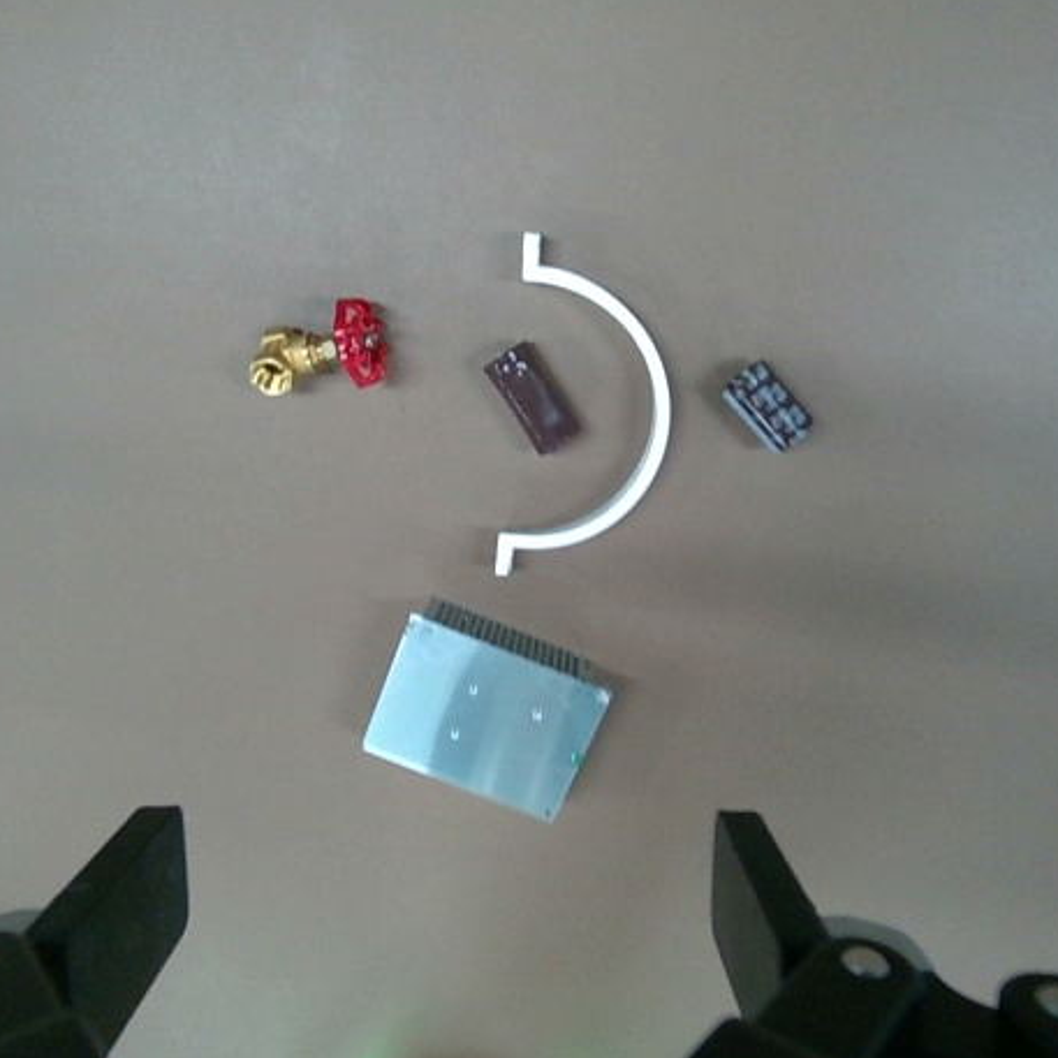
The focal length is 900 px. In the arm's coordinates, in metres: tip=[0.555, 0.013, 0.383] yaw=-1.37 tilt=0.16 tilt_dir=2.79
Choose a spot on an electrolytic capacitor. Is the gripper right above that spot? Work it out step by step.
Electrolytic capacitor: pixel (531, 397)
Going straight down, the gripper lands at: (542, 477)
Offset right in the picture ≈ -0.005 m
Offset up in the picture ≈ 0.051 m
Picture right, in the arm's axes = (cos(yaw), sin(yaw)) = (cos(-1.37), sin(-1.37)) = (0.199, -0.980)
Picture up, in the arm's axes = (-sin(yaw), cos(yaw)) = (0.980, 0.199)
Move = offset right × picture right + offset up × picture up = -0.005 × (0.199, -0.980) + 0.051 × (0.980, 0.199) = (0.049, 0.015) m
Goal = tip + move = (0.555, 0.013) + (0.049, 0.015) = (0.604, 0.028) m
Distance to move = √(0.049² + 0.015²) = 0.051 m
Lined up (within 0.02 m)? 0.051 ≥ 0.02, so no
